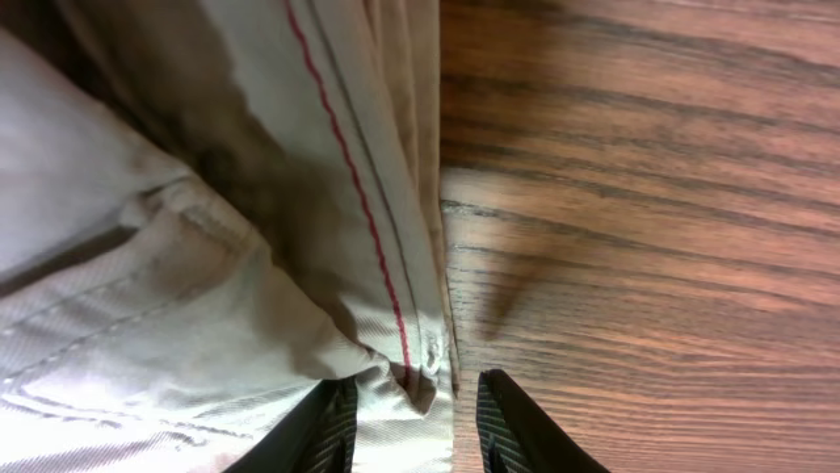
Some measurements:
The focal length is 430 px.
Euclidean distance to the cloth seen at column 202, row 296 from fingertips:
4.9 cm
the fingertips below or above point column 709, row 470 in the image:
above
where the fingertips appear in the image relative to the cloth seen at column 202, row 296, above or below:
below
